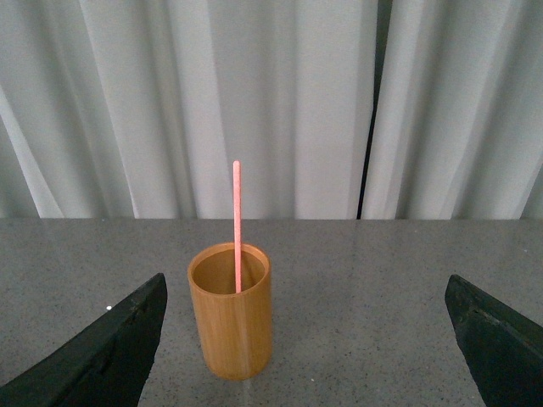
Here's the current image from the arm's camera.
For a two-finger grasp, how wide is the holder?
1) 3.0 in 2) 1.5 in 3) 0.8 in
1
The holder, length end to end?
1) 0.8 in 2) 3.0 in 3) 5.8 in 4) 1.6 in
3
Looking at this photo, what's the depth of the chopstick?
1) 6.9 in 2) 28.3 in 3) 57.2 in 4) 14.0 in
4
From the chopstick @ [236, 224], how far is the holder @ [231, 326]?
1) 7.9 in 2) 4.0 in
2
